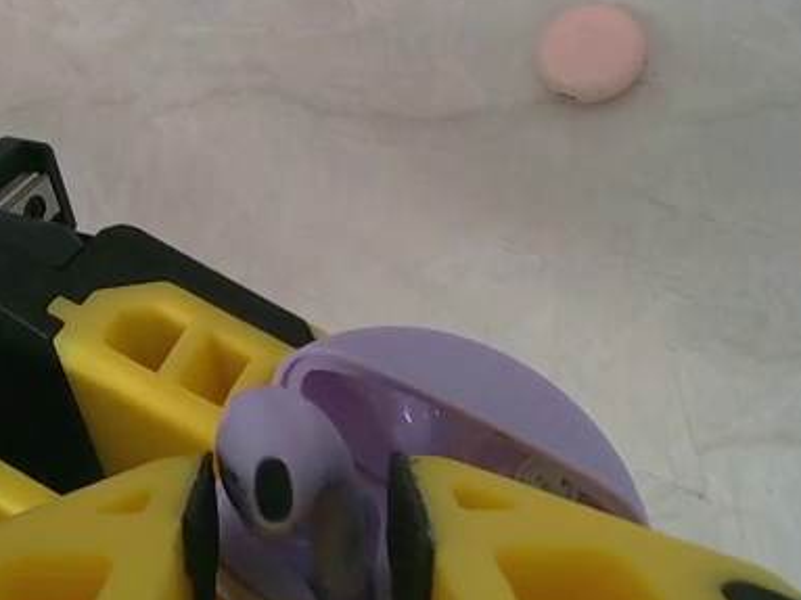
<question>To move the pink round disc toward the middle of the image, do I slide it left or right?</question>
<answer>Left.</answer>
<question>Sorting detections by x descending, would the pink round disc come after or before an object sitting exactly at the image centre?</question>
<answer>Before.</answer>
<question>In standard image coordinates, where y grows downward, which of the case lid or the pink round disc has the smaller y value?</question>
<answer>The pink round disc.</answer>
